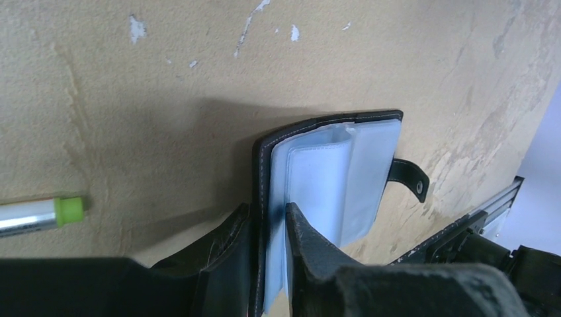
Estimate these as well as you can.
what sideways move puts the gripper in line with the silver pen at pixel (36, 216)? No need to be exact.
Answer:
Left by 7 cm.
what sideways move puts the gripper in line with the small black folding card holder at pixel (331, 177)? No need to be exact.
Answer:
Right by 4 cm.
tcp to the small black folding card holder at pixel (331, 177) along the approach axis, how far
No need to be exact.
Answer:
3 cm.
